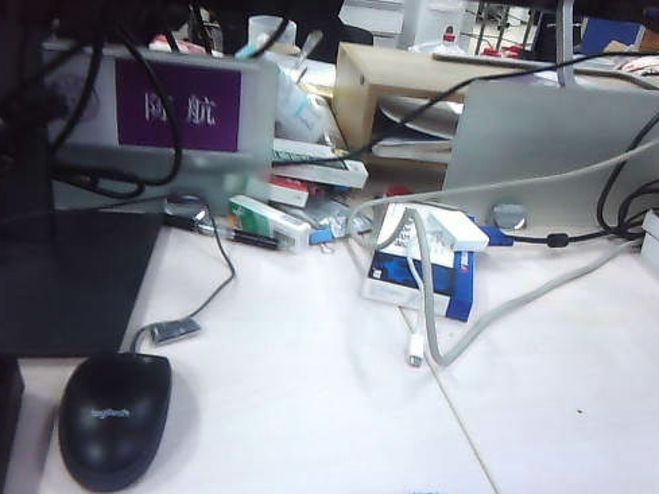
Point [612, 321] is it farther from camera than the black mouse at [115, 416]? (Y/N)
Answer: Y.
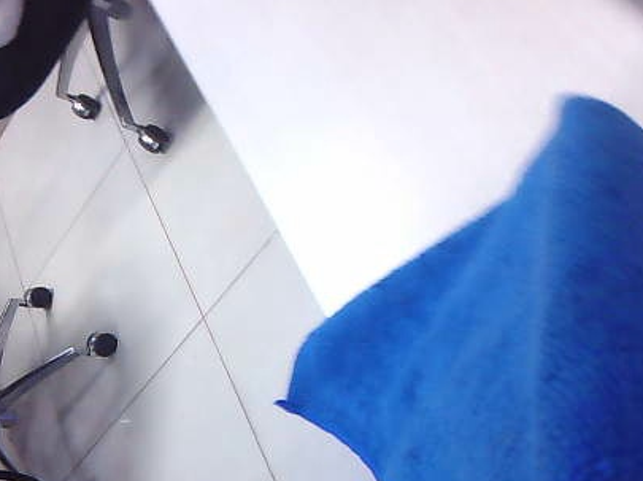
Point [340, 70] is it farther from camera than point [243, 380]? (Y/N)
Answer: N.
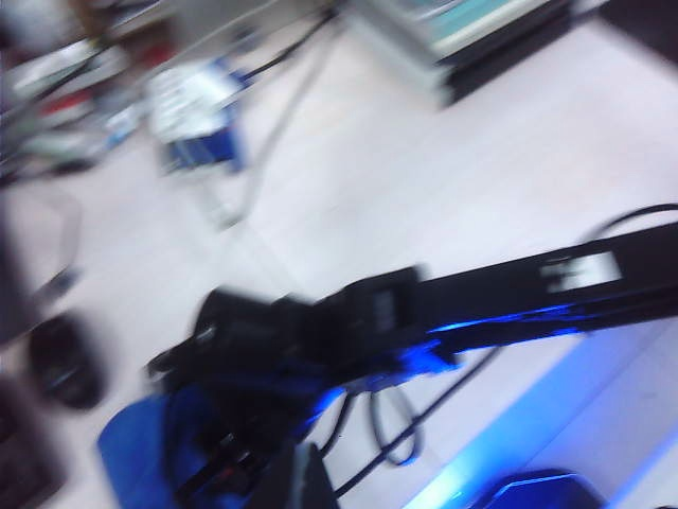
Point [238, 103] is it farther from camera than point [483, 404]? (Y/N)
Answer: Y.
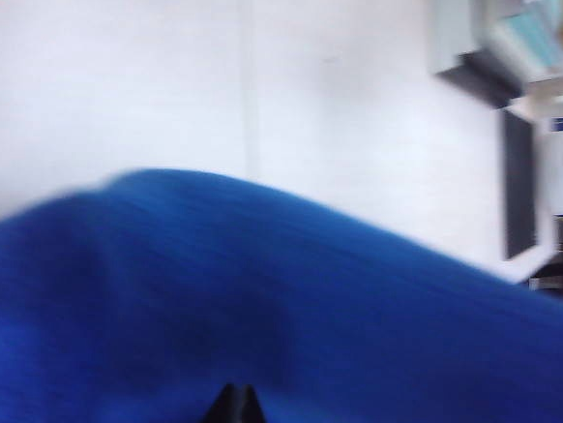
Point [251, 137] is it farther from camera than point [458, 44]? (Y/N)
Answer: N.
